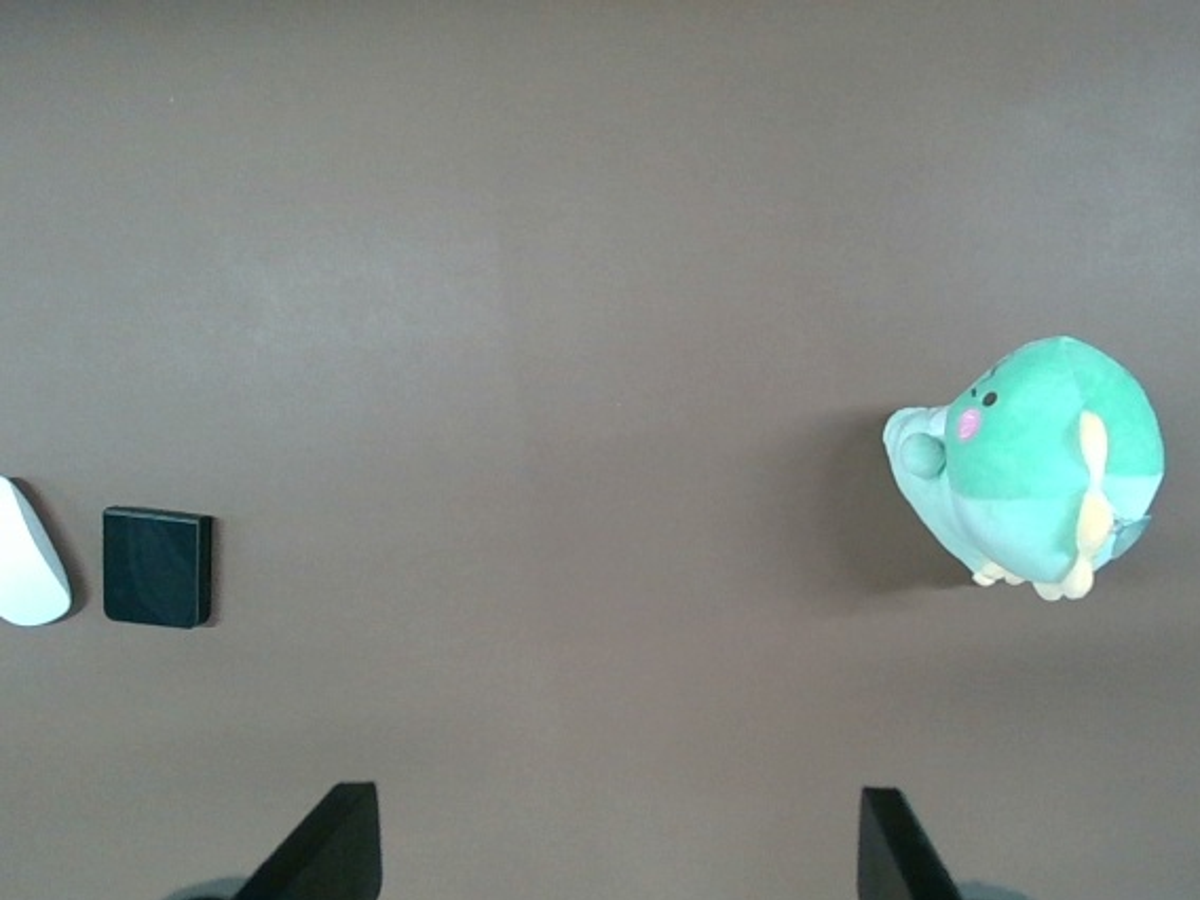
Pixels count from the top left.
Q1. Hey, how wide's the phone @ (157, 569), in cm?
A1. The phone @ (157, 569): about 7.9 centimeters.

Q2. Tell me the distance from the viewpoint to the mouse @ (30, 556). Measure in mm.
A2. Roughly 600 millimeters from the viewpoint.

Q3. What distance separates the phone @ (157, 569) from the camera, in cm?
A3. 59.4 centimeters or so.

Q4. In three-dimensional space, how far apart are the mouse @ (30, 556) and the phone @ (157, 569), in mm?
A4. Somewhere around 99 millimeters.

